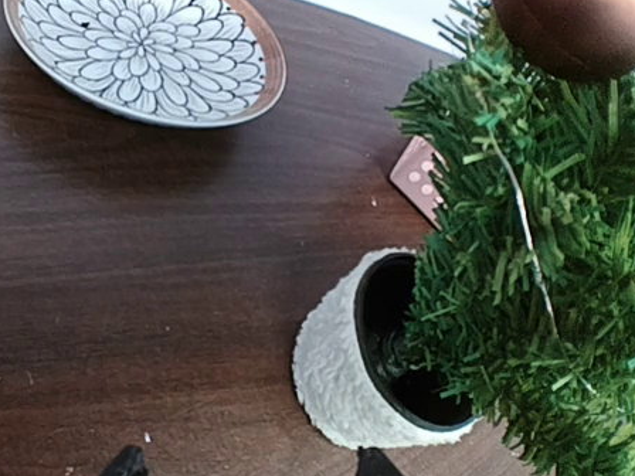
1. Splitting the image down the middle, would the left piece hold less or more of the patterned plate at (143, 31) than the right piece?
more
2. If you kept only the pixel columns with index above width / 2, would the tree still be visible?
yes
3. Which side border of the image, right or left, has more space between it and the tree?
left
